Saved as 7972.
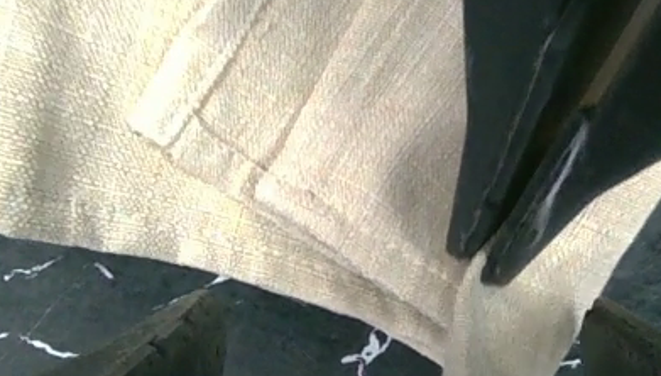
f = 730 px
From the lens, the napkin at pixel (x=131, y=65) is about 153mm away.
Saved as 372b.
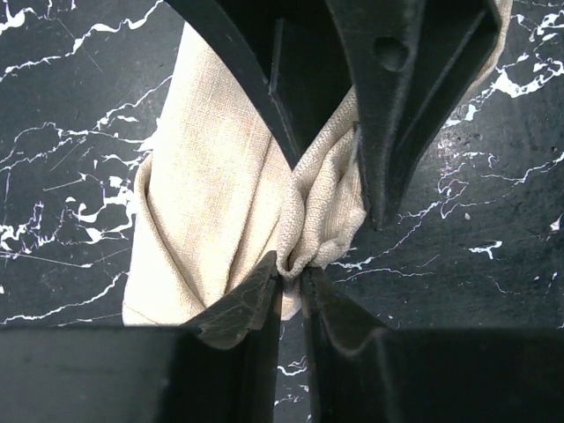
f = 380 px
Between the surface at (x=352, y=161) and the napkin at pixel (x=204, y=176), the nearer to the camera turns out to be the surface at (x=352, y=161).
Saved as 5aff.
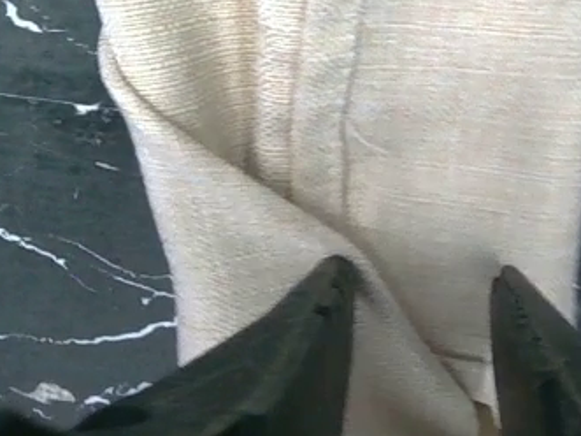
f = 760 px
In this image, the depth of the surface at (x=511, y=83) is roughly 136mm.
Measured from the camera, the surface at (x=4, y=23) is 155mm away.
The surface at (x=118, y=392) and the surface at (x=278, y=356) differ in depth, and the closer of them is the surface at (x=278, y=356).
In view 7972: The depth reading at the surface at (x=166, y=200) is 158mm.
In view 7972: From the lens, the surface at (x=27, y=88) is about 148mm away.
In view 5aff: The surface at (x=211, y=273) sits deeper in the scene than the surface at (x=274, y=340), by 44mm.
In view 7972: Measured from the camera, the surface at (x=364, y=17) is 150mm away.
